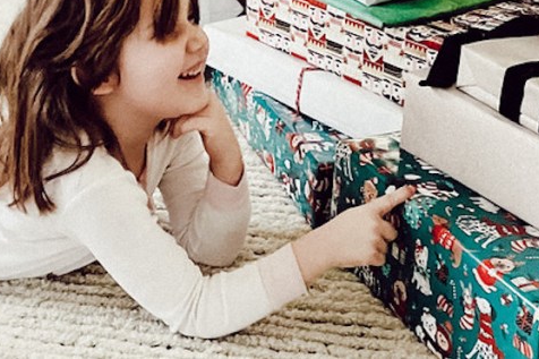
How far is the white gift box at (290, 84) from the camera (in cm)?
149.0
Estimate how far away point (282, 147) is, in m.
1.475
